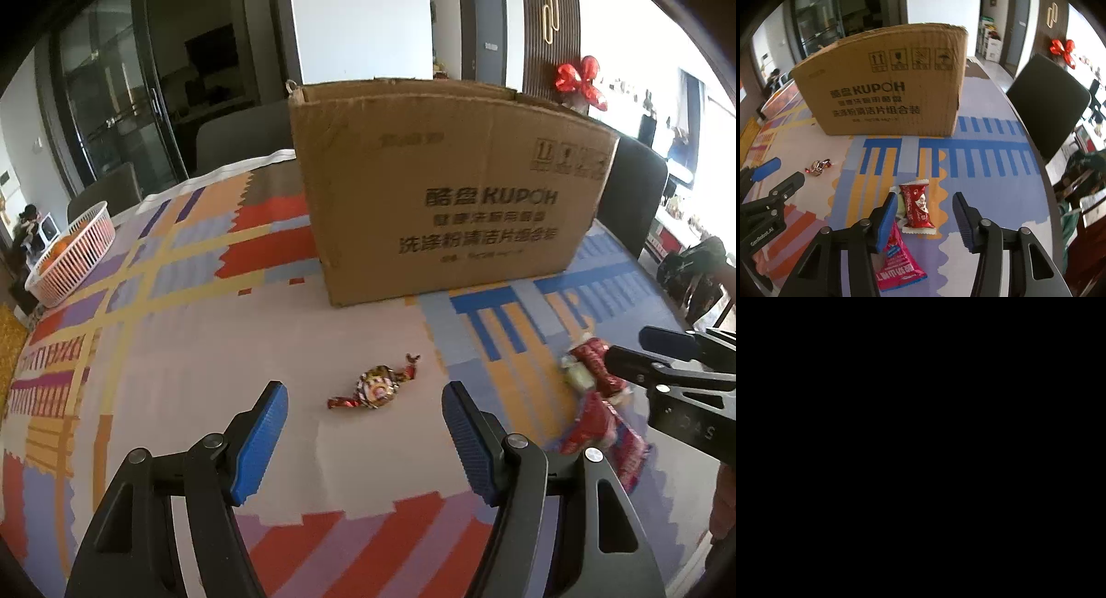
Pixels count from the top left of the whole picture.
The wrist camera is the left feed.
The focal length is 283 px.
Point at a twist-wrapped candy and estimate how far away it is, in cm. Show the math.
Location: (377, 391)
Opposite edges: (366, 370), (387, 403)
Apparent size = √((387 − 366)² + (403 − 370)²) = 39 px
Actual size ≈ 2.3 cm
Depth = focal length × actual size / apparent size = 283 × 2.3 / 39 = 16.7 cm
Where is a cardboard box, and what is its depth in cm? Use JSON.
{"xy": [451, 194], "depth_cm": 14.9}
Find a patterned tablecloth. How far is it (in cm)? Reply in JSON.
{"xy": [161, 332], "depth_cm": 21.9}
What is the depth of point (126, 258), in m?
0.32
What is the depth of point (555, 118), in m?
0.11
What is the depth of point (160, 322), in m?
0.23
